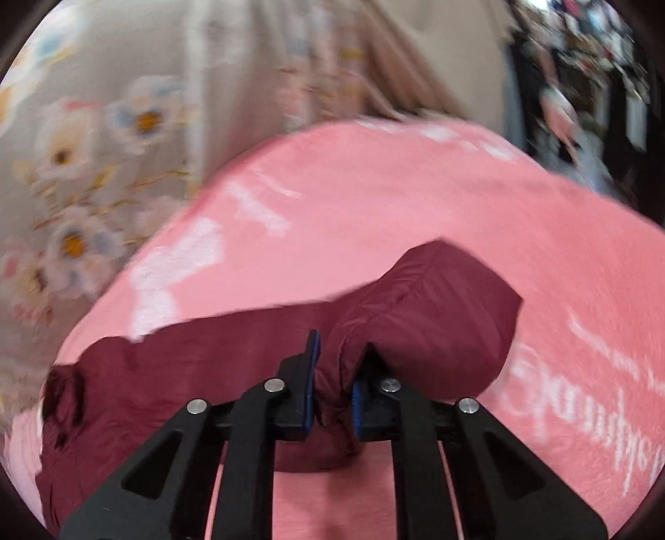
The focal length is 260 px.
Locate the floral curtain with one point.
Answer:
(125, 125)

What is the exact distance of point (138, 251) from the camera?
0.46 meters

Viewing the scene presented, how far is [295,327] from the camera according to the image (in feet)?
0.68

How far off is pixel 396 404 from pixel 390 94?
705 mm

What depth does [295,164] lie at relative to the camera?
0.45m

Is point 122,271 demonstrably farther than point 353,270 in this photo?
Yes

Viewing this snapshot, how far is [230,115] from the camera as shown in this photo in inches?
16.93

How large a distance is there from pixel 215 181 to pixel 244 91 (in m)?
0.21

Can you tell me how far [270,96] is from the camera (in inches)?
18.23

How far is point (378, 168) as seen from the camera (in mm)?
353

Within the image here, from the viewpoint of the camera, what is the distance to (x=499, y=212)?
21.2cm

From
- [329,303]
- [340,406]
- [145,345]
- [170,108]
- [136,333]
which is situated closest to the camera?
[340,406]

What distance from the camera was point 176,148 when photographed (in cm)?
41.2

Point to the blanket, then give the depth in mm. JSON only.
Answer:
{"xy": [416, 200], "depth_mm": 271}

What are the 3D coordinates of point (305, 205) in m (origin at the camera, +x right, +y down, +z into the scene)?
(-0.037, -0.089, 0.347)

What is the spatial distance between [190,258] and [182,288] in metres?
0.07

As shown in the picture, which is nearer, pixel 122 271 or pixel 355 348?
pixel 355 348

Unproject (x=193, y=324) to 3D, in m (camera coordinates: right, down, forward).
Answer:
(-0.156, 0.061, 0.254)

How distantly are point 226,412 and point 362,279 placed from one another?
0.17 metres
